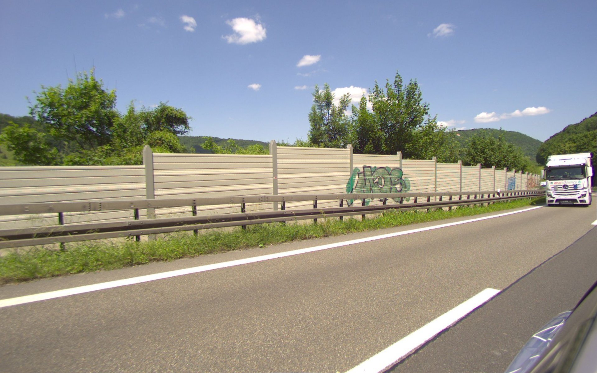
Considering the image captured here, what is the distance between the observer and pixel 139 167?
7.84m

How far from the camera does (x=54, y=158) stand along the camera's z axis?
13.7 m

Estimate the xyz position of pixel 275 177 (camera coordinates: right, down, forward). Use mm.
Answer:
(-648, -160, 10495)

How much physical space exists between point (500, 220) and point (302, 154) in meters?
9.11

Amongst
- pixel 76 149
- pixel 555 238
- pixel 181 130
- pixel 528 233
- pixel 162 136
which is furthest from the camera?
pixel 181 130

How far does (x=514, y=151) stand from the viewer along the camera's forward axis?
35.4 metres

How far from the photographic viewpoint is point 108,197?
744 centimetres

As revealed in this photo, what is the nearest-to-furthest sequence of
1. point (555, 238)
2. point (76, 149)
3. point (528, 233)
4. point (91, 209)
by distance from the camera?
point (91, 209)
point (555, 238)
point (528, 233)
point (76, 149)

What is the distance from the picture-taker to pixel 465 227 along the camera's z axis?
11046 mm

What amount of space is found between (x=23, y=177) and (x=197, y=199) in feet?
11.5

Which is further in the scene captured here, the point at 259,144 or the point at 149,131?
the point at 259,144

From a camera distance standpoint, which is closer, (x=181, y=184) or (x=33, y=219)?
(x=33, y=219)

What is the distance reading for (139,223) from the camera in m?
6.36

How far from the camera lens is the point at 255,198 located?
27.5 ft

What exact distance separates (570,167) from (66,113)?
33.4 metres

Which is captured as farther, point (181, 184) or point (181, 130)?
point (181, 130)

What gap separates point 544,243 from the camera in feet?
25.9

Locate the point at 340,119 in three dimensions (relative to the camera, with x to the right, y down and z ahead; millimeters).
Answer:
(2438, -3291, 16583)

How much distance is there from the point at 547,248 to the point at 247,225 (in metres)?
7.17

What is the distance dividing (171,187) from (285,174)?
391 centimetres

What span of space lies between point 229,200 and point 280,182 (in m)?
3.03

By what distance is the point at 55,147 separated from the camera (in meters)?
14.7

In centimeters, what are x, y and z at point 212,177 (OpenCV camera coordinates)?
(-241, -16, 908)
